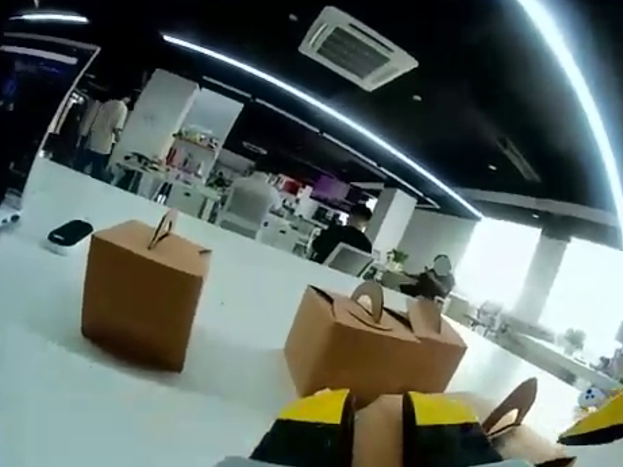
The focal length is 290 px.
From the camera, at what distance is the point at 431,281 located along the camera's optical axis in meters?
3.402

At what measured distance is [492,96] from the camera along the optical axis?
2125 millimetres

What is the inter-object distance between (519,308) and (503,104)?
330.4 centimetres

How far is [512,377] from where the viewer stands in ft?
1.569

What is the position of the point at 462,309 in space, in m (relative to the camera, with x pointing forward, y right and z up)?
(4.086, 2.479, -1.252)

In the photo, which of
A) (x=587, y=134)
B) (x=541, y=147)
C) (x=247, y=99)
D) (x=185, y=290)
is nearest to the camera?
(x=185, y=290)

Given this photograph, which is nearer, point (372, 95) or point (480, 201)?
point (372, 95)

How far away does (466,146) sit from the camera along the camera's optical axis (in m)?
3.289

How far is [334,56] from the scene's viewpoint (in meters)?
2.355

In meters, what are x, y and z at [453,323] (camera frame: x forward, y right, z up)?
(0.978, 0.553, -0.354)

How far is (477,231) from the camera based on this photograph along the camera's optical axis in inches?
192.16

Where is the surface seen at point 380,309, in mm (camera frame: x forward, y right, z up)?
(244, 61, -69)

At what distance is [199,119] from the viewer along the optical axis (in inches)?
140.83

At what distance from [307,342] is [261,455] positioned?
19.3 centimetres

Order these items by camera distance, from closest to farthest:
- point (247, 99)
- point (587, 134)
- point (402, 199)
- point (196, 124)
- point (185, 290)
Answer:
point (185, 290), point (587, 134), point (196, 124), point (247, 99), point (402, 199)

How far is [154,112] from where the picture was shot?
3.826 metres

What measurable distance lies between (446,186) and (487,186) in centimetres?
80.3

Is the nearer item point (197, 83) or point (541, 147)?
point (541, 147)

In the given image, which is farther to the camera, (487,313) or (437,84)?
(487,313)

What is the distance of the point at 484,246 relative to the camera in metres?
4.629

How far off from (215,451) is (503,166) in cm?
425.3

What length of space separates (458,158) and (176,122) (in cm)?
441.9

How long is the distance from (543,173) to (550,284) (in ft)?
6.144
